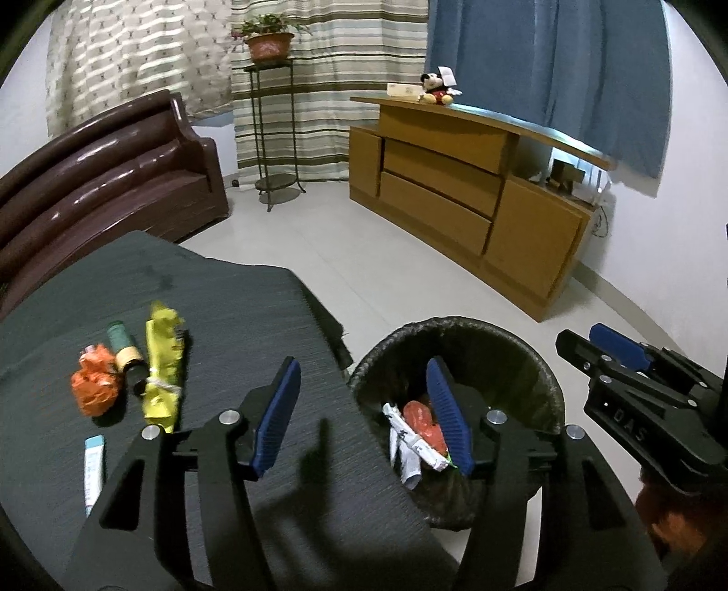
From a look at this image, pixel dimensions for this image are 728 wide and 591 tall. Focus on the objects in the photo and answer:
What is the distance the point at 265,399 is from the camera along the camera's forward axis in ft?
0.282

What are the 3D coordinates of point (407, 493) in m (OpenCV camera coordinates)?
(0.022, 0.105, 0.121)

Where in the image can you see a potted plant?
(269,46)

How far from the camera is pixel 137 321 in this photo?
0.190 m

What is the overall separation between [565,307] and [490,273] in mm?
419

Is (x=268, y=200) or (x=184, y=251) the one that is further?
(x=268, y=200)

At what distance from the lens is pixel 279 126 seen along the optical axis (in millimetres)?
1615

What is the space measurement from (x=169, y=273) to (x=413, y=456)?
36.9 centimetres

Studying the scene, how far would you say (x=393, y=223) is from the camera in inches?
59.63

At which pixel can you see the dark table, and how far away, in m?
(227, 318), 0.202 m

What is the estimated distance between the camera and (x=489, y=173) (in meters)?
0.893

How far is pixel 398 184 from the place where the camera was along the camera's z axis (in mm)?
1325

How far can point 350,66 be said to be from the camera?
1389mm

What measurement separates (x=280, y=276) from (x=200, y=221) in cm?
156.4

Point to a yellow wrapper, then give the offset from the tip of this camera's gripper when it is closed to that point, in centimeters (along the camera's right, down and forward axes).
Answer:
(162, 363), offset (-13.2, 1.0, 1.4)

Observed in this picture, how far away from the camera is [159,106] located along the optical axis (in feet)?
3.957

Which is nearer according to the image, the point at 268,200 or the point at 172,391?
the point at 172,391

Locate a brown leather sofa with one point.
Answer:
[100, 181]

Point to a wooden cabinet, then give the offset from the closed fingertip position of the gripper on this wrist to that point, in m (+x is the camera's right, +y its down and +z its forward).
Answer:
(455, 195), offset (0.370, -0.448, 0.947)

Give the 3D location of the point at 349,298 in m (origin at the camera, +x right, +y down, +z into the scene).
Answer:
(-0.065, 0.014, 1.085)

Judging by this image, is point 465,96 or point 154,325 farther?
point 465,96

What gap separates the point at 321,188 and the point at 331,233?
0.663 metres

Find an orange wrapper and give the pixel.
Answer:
(93,387)
